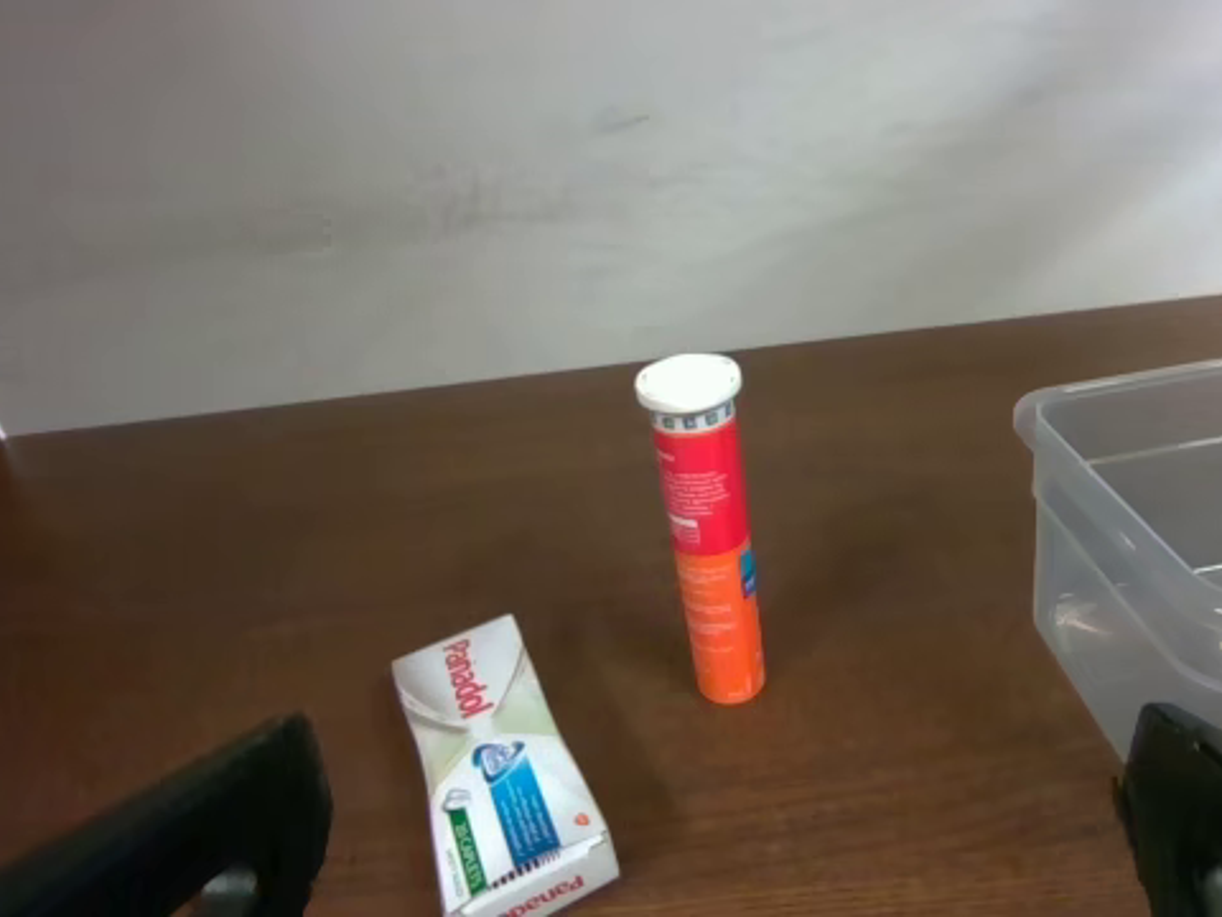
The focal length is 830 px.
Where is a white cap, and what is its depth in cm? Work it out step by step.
Pixel: (688, 383)
Opposite edges: (635, 384), (739, 384)
Apparent size = 739 - 635 = 104 px
Physical size ~ 3.4 cm
Distance = focal length * physical size / apparent size = 830 * 3.4 / 104 = 27.1 cm
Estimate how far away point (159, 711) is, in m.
0.358
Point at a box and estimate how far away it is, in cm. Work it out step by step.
Pixel: (518, 826)
Opposite edges: (429, 804), (566, 749)
Apparent size = sqrt((566 - 429)**2 + (804 - 749)**2) = 148 px
Physical size ~ 4.5 cm
Distance = focal length * physical size / apparent size = 830 * 4.5 / 148 = 25.2 cm
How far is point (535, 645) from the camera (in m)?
0.369
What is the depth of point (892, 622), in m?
0.357
